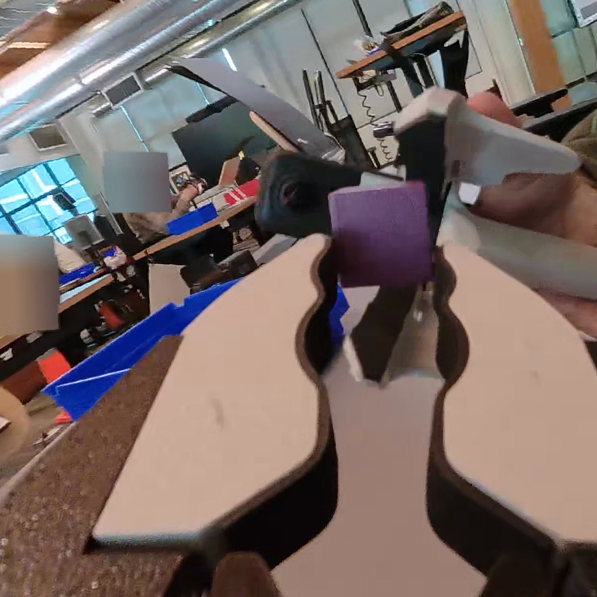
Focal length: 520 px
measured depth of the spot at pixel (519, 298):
9.7 cm
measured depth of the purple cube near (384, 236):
13.1 cm
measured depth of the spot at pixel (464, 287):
10.3 cm
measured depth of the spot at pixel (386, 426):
41.3 cm
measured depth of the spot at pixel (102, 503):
7.1 cm
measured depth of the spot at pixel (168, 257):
400.6 cm
